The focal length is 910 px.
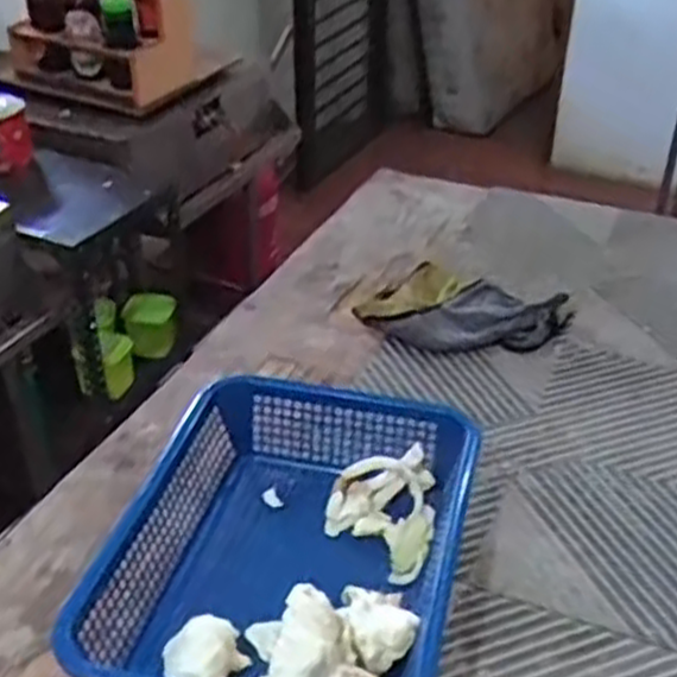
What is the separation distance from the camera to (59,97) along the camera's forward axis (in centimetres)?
176.6

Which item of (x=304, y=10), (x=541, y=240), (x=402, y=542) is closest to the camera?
(x=402, y=542)

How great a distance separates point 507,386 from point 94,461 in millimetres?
432

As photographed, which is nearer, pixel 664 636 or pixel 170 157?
pixel 664 636

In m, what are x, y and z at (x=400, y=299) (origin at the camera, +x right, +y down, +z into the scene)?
(0.074, -0.046, 1.083)

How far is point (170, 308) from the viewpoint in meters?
1.788

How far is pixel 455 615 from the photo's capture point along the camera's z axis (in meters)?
0.735

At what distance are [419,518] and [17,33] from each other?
1383 millimetres

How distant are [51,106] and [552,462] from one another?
1.294 m

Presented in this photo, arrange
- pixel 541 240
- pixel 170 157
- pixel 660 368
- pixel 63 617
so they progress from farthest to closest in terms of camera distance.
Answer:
pixel 170 157 → pixel 541 240 → pixel 660 368 → pixel 63 617

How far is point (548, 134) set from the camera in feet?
9.189

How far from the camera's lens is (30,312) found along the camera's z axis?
1.548m

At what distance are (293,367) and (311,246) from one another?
26.7cm

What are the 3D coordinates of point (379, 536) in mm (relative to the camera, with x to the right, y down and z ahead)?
(36, 171, 784)

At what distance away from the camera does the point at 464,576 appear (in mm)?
764

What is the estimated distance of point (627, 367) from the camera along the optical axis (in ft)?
3.303

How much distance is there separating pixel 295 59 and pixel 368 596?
223.6 cm

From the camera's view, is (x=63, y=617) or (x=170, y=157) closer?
(x=63, y=617)

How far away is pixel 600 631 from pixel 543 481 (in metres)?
0.175

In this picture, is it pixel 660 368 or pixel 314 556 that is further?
pixel 660 368

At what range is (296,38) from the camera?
2621mm

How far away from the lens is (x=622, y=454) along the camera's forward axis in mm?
893

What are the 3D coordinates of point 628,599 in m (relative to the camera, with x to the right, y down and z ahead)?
(0.242, 0.217, 0.750)
